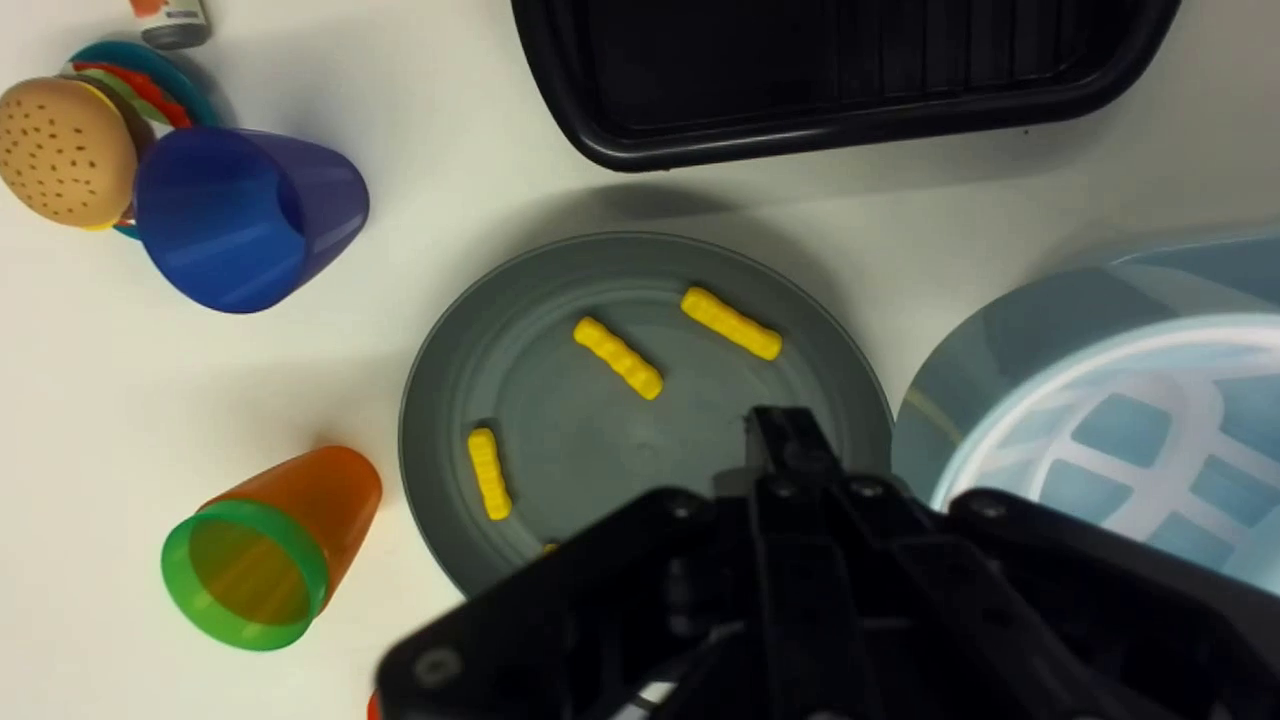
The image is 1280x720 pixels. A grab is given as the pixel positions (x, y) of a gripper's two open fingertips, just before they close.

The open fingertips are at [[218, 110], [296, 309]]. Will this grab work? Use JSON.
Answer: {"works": true}

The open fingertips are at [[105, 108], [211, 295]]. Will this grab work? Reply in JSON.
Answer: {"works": false, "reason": "slips"}

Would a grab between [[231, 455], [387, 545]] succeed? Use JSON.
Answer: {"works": false, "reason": "slips"}

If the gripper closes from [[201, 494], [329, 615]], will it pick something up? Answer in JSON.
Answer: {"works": true}

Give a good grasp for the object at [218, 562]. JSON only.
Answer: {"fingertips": [[207, 488], [338, 607]]}

